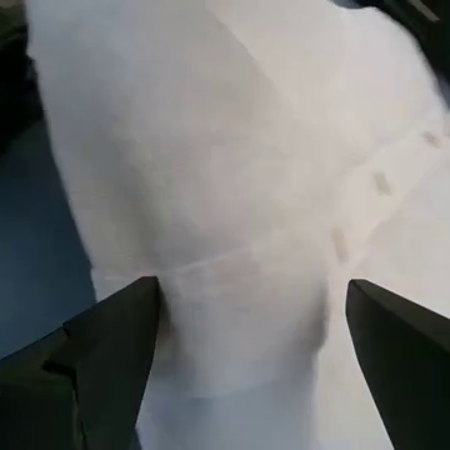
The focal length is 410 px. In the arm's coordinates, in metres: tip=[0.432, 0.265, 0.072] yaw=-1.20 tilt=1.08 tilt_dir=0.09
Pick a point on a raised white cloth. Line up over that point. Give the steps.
Raised white cloth: pixel (236, 225)
Spot straight below the gripper: (242, 301)
Offset right in the image ≈ -0.007 m
Offset up in the image ≈ 0.017 m
Image right, in the arm's axes = (cos(yaw), sin(yaw)) = (cos(-1.20), sin(-1.20)) = (0.362, -0.932)
Image up, in the arm's axes = (-sin(yaw), cos(yaw)) = (0.932, 0.362)
Move = offset right × image right + offset up × image up = -0.007 × (0.362, -0.932) + 0.017 × (0.932, 0.362) = (0.013, 0.013) m
Target = tip + move = (0.432, 0.265) + (0.013, 0.013) = (0.445, 0.278) m
Distance to move = √(0.013² + 0.013²) = 0.018 m
Lined up before the move (within 0.02 m)? 0.018 < 0.02, so yes
